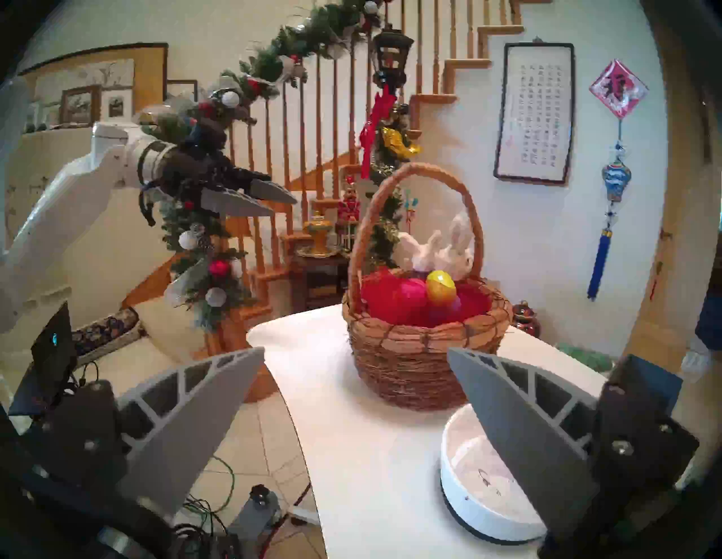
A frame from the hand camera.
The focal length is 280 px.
> the depth at the basket at pixel [422, 363] (m)?
About 0.3 m
> How far is the point at [303, 292] from where the picture was taken (m)?
About 1.3 m
> Depth of the point at [229, 50] from the viewer (m)?
About 2.0 m
> i need the depth for the point at [264, 162]
[m]
About 1.4 m
